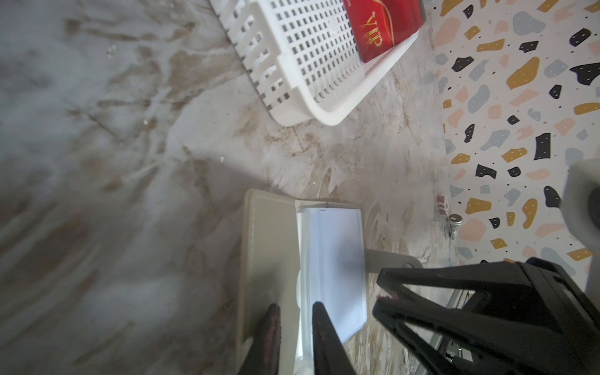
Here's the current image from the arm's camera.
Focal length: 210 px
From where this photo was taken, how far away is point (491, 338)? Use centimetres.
9.6cm or so.
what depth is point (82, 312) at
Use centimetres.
7.2cm or so.
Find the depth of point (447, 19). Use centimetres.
It's about 54.5cm away.
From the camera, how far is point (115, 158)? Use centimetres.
That's 8.1cm.
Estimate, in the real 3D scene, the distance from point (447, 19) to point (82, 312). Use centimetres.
Around 81.1cm, point to point.
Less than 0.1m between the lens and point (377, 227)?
nope
